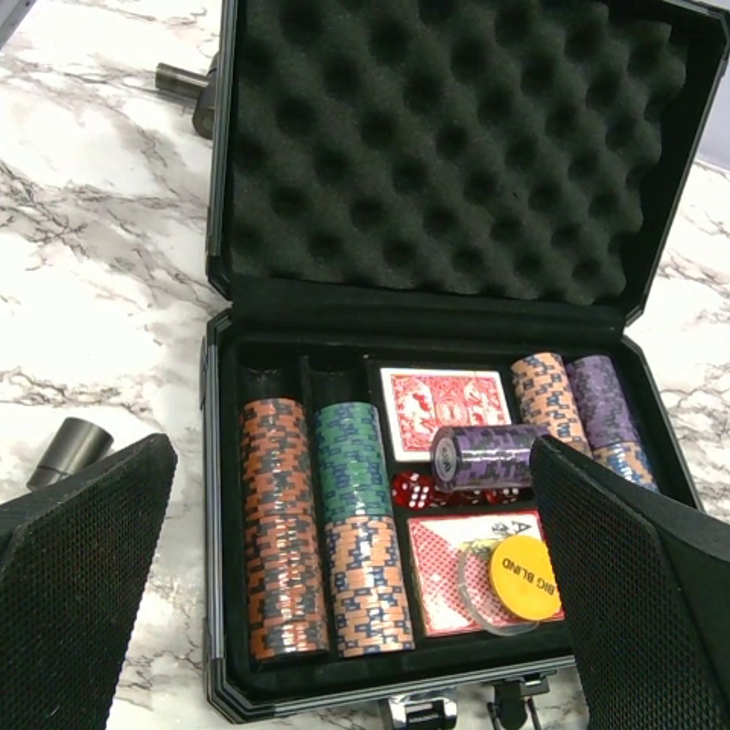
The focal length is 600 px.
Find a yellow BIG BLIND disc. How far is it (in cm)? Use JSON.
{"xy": [522, 578], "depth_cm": 33.8}
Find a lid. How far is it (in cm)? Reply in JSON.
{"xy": [479, 148], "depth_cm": 38.2}
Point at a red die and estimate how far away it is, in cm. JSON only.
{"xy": [414, 490], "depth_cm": 36.0}
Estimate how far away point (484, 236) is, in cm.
40.8
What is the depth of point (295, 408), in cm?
34.0
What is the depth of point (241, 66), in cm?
31.8
